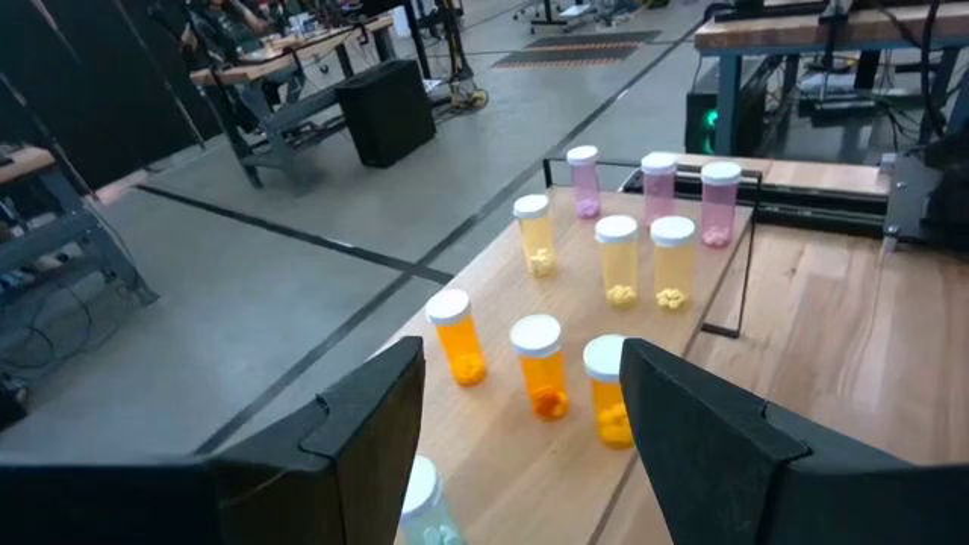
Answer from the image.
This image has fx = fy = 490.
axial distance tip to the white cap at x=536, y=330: 13 cm
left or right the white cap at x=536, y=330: right
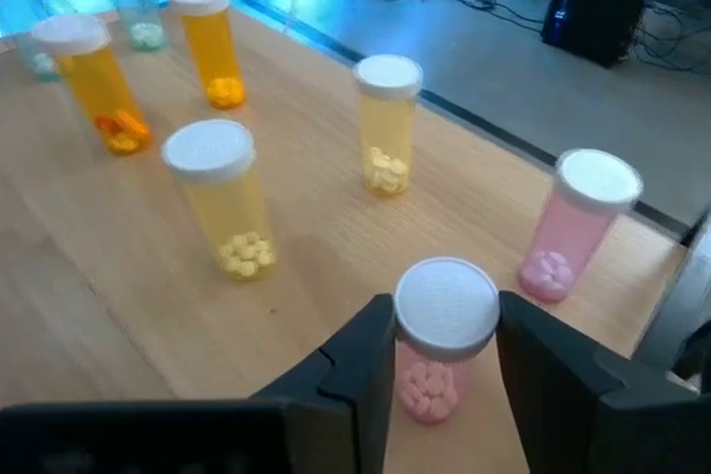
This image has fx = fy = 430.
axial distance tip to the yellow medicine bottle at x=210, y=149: 4 cm
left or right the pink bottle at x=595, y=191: right
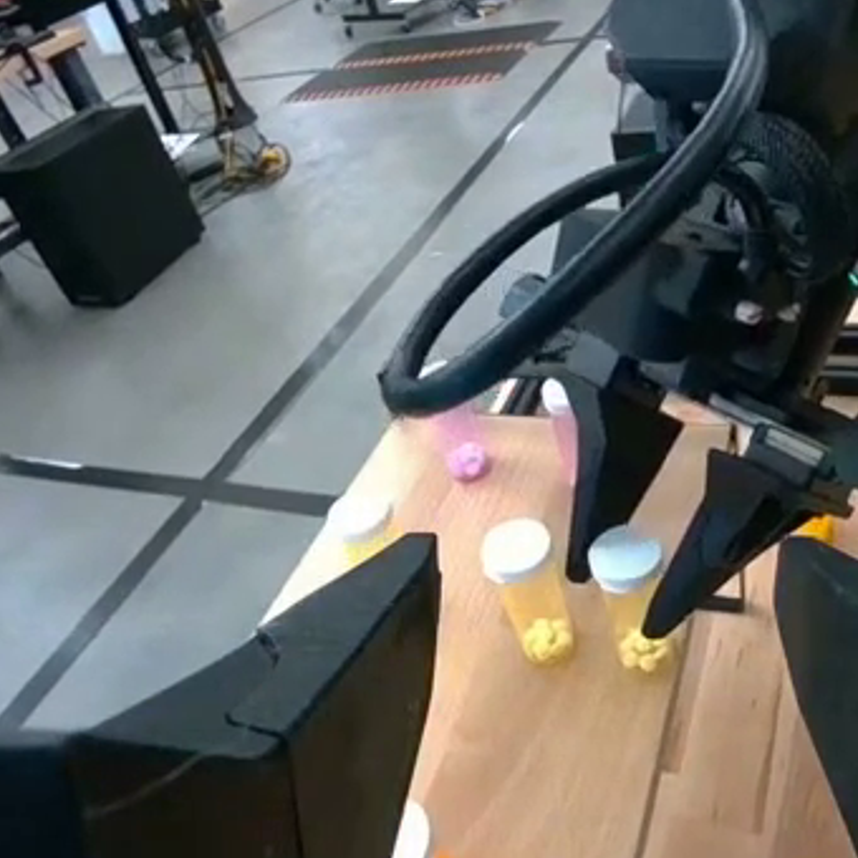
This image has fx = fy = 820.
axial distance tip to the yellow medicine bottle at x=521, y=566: 17 cm
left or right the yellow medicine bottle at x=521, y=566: left
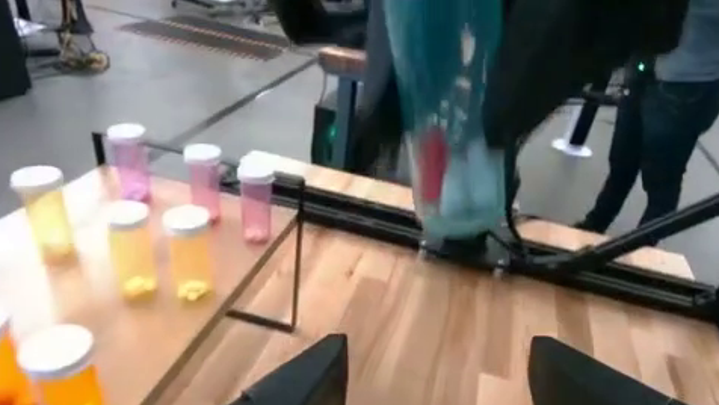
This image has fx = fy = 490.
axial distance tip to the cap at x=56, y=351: 8 cm
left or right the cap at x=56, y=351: left
